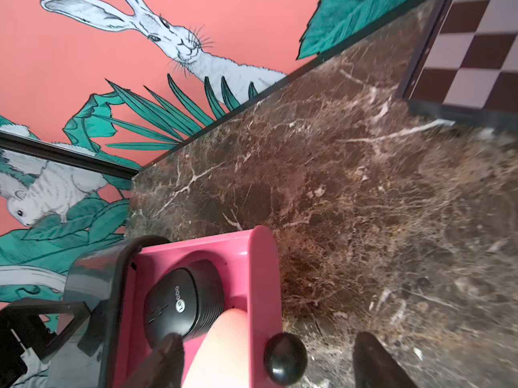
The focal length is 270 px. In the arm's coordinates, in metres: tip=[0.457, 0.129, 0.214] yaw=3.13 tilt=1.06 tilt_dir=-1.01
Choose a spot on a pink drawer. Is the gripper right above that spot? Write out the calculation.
Pink drawer: pixel (259, 261)
Going straight down, the gripper lands at: (427, 321)
Error right in the image ≈ -0.073 m
Error up in the image ≈ 0.039 m
Image right, in the arm's axes = (cos(yaw), sin(yaw)) = (cos(3.13), sin(3.13)) = (-1.000, 0.012)
Image up, in the arm's axes = (-sin(yaw), cos(yaw)) = (-0.012, -1.000)
Move = error right × image right + error up × image up = -0.073 × (-1.000, 0.012) + 0.039 × (-0.012, -1.000) = (0.073, -0.040) m
Goal = tip + move = (0.457, 0.129) + (0.073, -0.040) = (0.530, 0.089) m
Length of the move = √(0.073² + (-0.040)²) = 0.083 m
Lined up (within 0.02 m)? 0.083 ≥ 0.02, so no
